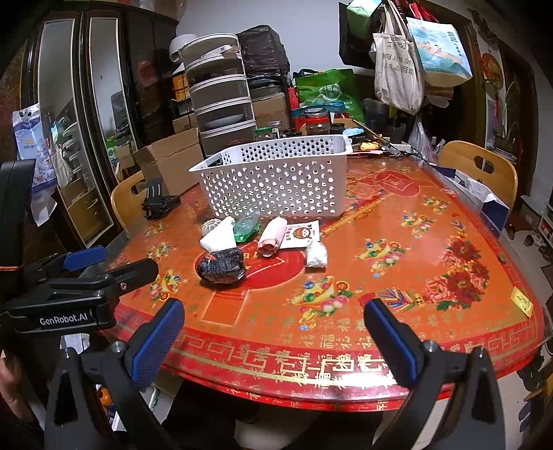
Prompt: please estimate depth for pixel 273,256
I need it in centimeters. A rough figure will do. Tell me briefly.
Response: In camera coordinates, pixel 273,256 has a depth of 32 cm.

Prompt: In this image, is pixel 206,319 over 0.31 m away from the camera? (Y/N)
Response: N

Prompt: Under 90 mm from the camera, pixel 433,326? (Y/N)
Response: N

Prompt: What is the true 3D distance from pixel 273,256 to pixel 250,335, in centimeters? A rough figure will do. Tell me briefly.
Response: Measured in 3D, the distance from pixel 273,256 to pixel 250,335 is 13 cm.

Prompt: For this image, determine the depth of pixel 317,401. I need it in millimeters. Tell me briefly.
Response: The range from the camera to pixel 317,401 is 146 mm.

